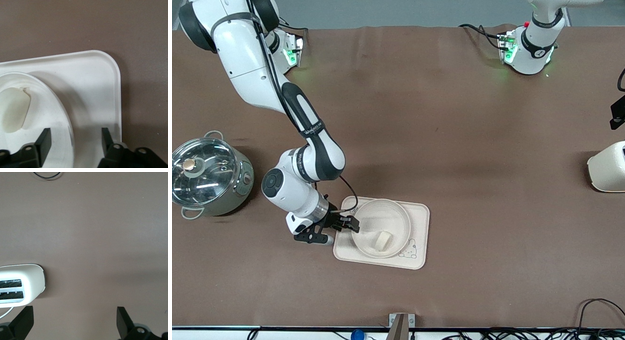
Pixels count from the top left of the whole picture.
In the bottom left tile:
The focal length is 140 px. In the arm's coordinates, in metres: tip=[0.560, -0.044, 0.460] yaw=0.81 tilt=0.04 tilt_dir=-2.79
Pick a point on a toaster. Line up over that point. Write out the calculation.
Toaster: pixel (7, 289)
Where the gripper would land: (85, 267)
Error right in the picture ≈ -0.274 m
Error up in the picture ≈ -0.058 m
Picture right, in the arm's axes = (cos(yaw), sin(yaw)) = (cos(0.81), sin(0.81)) = (0.689, 0.724)
Picture up, in the arm's axes = (-sin(yaw), cos(yaw)) = (-0.724, 0.689)
Move = error right * picture right + error up * picture up = -0.274 * (0.689, 0.724) + (-0.058) * (-0.724, 0.689) = (-0.147, -0.238) m
New position = tip + move = (0.560, -0.044) + (-0.147, -0.238) = (0.413, -0.282) m
Distance to move = sqrt((-0.147)^2 + (-0.238)^2) = 0.280 m
Lined up before the move (within 0.02 m)? 0.280 >= 0.02, so no
